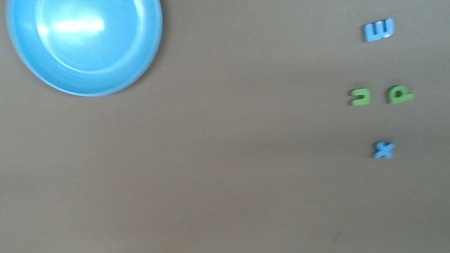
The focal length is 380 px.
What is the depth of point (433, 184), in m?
0.582
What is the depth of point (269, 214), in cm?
59.4
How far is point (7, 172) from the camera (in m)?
0.572
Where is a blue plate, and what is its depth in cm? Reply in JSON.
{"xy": [85, 13], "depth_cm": 50.7}
